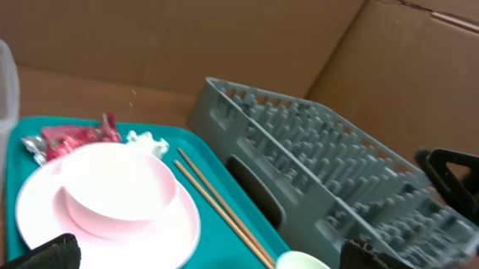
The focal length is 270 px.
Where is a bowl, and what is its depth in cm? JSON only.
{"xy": [119, 181], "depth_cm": 32.9}
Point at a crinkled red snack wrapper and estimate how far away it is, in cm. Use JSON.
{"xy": [65, 138], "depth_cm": 34.0}
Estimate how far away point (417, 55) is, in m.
0.800
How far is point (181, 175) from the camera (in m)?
0.424
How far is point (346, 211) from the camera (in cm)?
33.9
